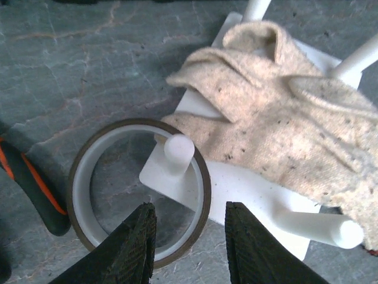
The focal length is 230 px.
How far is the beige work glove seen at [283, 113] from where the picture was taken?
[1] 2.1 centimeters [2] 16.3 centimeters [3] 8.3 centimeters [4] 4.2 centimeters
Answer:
2
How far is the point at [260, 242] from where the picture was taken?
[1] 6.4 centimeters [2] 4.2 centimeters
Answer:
1
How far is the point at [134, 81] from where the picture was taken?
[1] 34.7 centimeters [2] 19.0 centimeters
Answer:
2
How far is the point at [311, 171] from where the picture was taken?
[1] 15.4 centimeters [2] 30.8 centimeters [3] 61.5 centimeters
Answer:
1
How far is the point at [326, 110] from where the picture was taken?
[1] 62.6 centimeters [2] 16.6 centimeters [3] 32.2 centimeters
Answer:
2
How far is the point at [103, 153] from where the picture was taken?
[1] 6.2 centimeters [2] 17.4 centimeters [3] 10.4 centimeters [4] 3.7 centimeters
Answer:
2
